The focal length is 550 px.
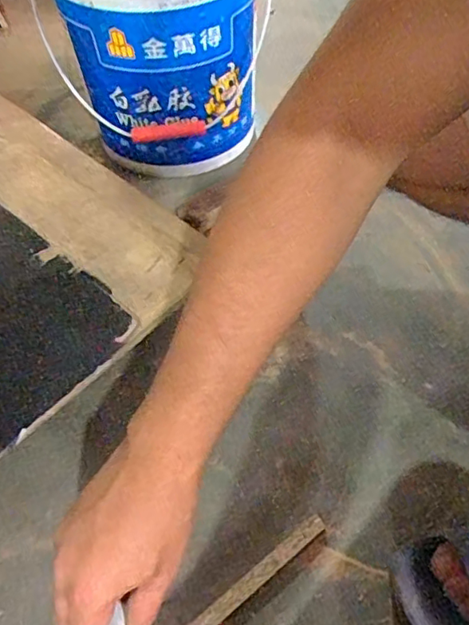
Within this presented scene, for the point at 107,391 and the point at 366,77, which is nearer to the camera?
the point at 366,77

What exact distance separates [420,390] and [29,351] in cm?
41.6

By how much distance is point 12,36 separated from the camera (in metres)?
1.097

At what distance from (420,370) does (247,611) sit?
12.31 inches

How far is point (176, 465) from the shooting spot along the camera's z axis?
375mm

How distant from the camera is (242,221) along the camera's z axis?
1.133ft

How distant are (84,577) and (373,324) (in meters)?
0.433

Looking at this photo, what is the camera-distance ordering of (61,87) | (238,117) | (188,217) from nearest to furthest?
1. (188,217)
2. (238,117)
3. (61,87)

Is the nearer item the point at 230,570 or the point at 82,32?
the point at 230,570

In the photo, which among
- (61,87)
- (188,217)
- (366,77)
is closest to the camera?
(366,77)

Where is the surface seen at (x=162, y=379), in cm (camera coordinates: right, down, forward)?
(-4.9, 4.6, 38.5)

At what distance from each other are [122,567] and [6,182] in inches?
19.06

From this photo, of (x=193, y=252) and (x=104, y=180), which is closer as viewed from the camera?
(x=193, y=252)

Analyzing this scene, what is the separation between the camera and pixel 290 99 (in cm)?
33.4

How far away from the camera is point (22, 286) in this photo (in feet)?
1.883

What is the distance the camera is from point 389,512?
541 mm

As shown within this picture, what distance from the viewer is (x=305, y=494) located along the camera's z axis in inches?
21.99

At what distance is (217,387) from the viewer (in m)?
0.368

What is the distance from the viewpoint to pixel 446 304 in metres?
0.686

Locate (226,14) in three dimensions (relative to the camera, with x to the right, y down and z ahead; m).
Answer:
(-0.009, -0.372, 0.671)

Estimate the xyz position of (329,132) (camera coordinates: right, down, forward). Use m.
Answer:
(0.057, -0.108, 0.323)

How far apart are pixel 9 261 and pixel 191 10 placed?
0.362m

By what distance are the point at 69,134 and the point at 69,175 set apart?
0.968 ft
